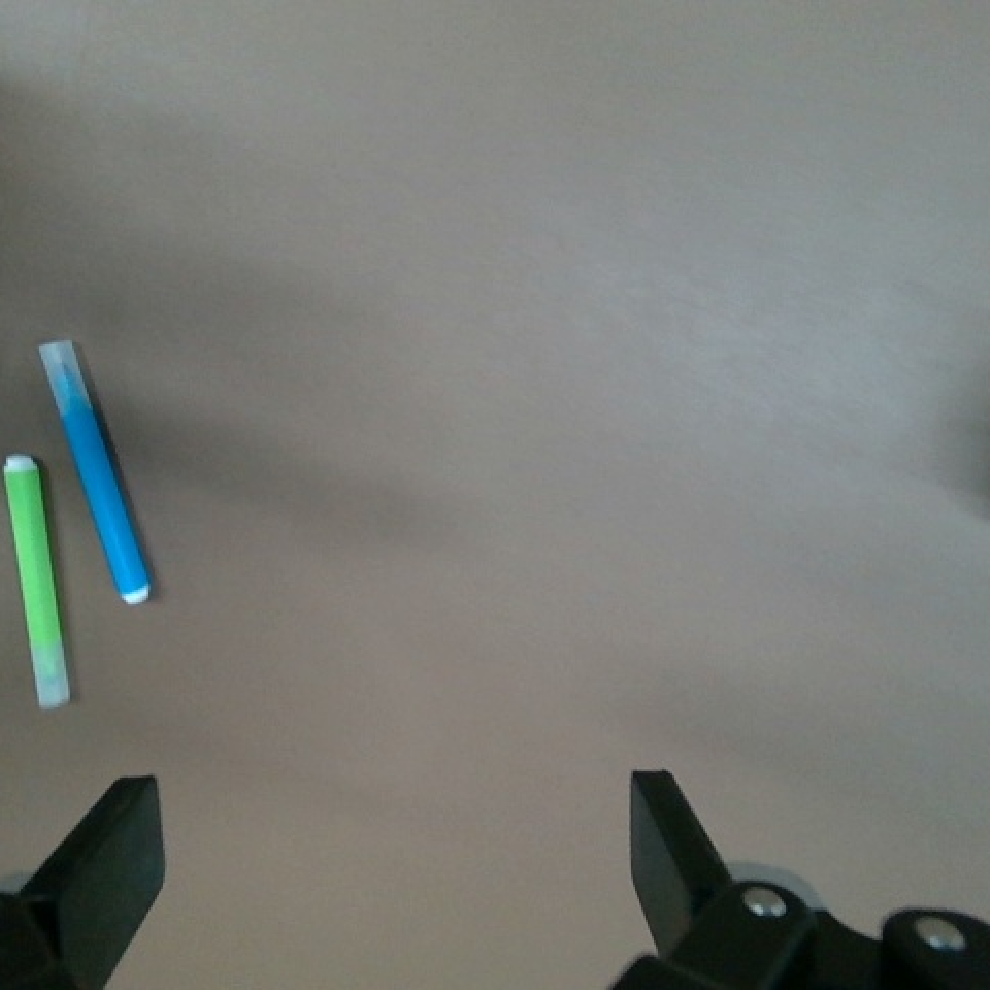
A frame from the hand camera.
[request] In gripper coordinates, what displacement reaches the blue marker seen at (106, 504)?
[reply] 154 mm to the left, 30 mm up and 232 mm forward
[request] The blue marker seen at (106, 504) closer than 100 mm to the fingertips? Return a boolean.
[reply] false
